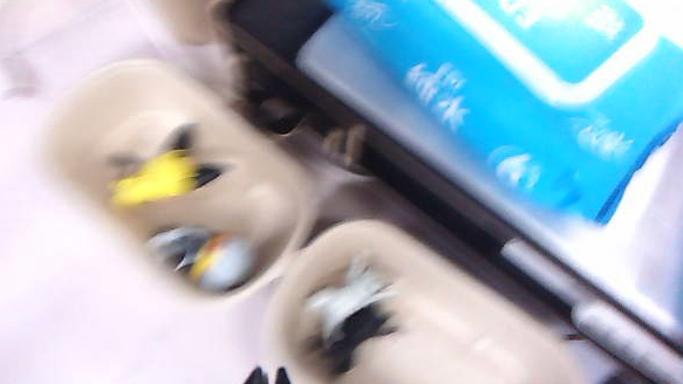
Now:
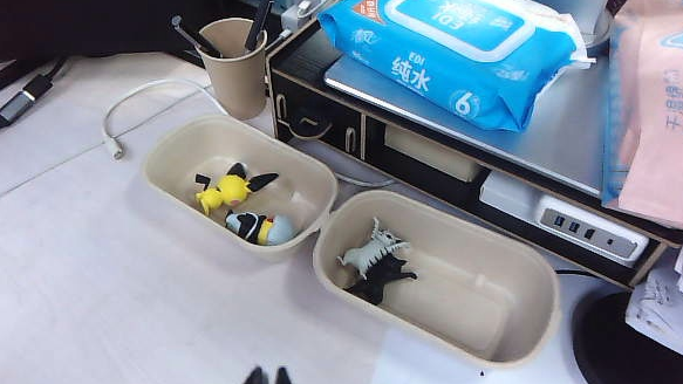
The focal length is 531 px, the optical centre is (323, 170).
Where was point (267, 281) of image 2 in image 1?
[206, 318]
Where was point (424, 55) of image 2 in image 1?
[466, 73]
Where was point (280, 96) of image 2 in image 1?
[239, 58]
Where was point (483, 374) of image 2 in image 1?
out of view
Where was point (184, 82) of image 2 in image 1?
out of view
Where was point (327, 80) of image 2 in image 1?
[306, 60]
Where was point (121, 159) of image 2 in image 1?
[15, 98]
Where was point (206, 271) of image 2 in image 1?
[127, 295]
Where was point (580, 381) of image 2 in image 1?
out of view
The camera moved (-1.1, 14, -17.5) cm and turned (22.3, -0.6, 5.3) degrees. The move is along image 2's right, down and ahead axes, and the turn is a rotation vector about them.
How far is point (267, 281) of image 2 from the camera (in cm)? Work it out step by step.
Same point in image 1: (206, 318)
Lens distortion: small
Without the rotation = (206, 318) rotated by (-22.3, 0.6, -5.3) degrees = (215, 596)
Disparity in y = 596 - 281 = 315 px
Pixels from centre = 596 - 170 = 426 px
Depth = (focal length * move down - pixels from centre * move ahead) / disparity = (531 * 14 - 426 * (-17.5)) / 315 = (7434 - (-7455)) / 315 = 14889 / 315 = 47.3 cm
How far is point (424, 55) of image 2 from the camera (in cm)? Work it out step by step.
Same point in image 1: (466, 73)
Lens distortion: small
Without the rotation = (466, 73) rotated by (-22.3, 0.6, -5.3) degrees = (472, 269)
Disparity in y = 269 - 55 = 214 px
Pixels from centre = 269 - 170 = 99 px
Depth = (focal length * move down - pixels from centre * move ahead) / disparity = (531 * 14 - 99 * (-17.5)) / 214 = (7434 - (-1732.5)) / 214 = 9166.5 / 214 = 42.8 cm
